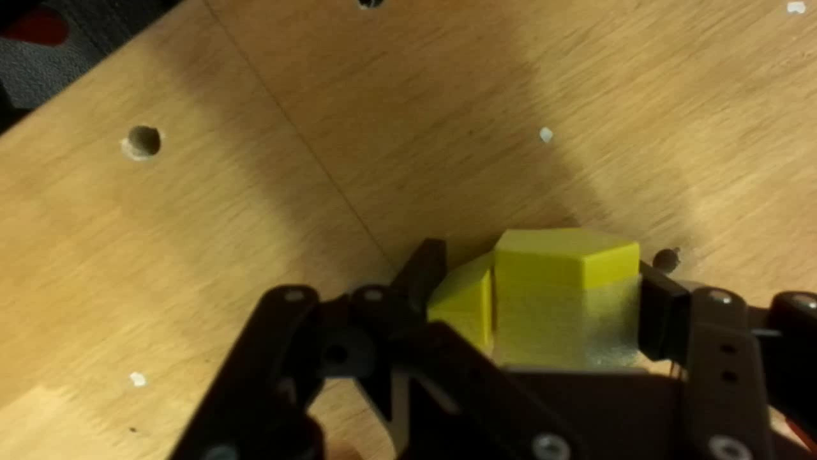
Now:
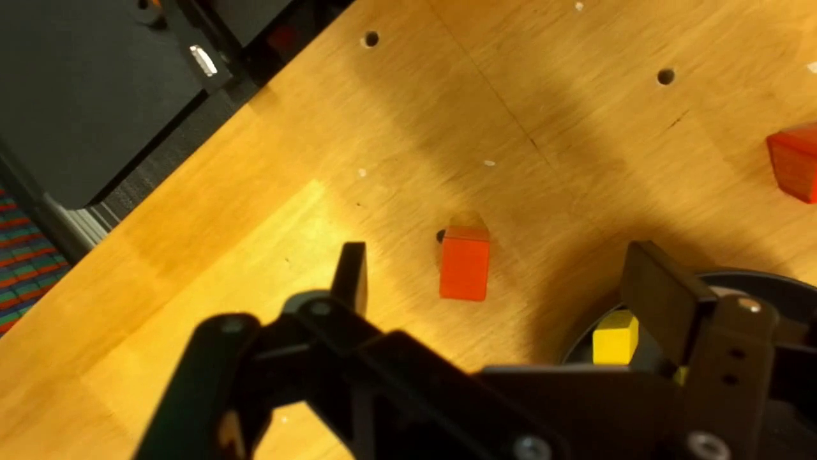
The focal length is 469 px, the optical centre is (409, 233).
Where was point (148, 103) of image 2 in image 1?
out of view
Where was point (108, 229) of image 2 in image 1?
out of view
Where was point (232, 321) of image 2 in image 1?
on the gripper
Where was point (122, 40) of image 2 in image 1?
out of view
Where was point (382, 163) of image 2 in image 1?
[178, 366]
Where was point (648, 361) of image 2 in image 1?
out of view
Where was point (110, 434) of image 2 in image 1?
out of view
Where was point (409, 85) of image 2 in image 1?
[230, 234]
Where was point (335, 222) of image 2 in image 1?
[88, 455]
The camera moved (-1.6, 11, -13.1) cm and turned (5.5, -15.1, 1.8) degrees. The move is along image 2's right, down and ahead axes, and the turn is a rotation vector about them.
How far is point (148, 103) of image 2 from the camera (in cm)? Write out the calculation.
In image 1: out of view, so can't triangulate
Depth by eye ≈ 35.5 cm
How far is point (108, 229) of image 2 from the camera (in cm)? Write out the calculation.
In image 1: out of view, so can't triangulate
Depth by eye ≈ 39.0 cm
